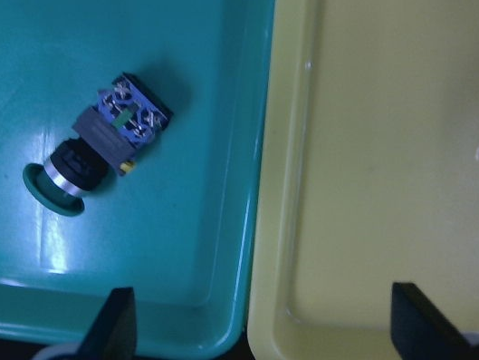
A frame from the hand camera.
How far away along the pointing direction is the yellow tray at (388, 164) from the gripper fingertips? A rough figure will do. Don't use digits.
four inches

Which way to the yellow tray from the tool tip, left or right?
right

